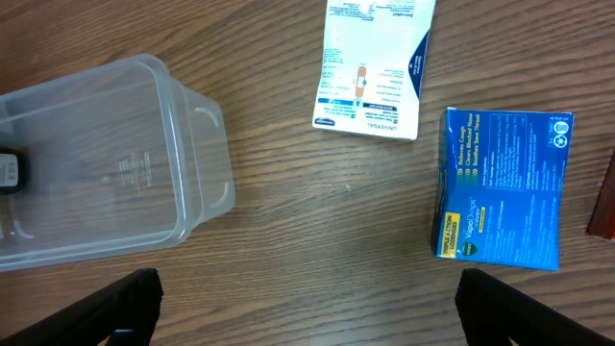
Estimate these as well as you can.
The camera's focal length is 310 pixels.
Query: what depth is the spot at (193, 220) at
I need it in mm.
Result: The depth is 211 mm.
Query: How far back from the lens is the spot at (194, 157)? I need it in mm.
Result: About 230 mm.
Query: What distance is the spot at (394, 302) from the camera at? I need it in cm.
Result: Roughly 27.1 cm from the viewpoint.
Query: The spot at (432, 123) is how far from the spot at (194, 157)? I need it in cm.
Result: approx 19.3 cm
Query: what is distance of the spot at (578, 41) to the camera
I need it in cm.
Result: 23.5 cm.
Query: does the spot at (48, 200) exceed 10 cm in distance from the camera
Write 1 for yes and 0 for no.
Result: 1
